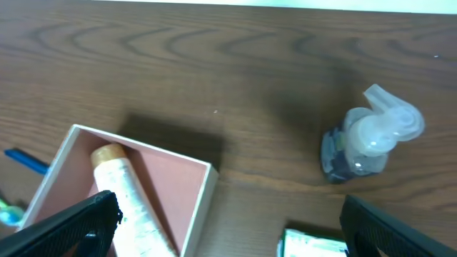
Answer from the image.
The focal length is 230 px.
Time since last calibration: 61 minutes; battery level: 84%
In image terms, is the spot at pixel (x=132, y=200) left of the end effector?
yes

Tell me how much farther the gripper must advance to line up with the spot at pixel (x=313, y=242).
13.7 cm

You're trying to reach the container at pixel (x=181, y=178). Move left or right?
left

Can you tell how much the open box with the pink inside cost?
No, I can't tell the price of the box from this photo.

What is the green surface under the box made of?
It's brown, with a wood-grain look.

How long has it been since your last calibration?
It has been 61 minutes since my last calibration.

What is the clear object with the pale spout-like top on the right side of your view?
It looks like a clear bottle with a pump dispenser on top.

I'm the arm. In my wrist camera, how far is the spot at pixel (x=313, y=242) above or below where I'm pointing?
down by 18.7 cm

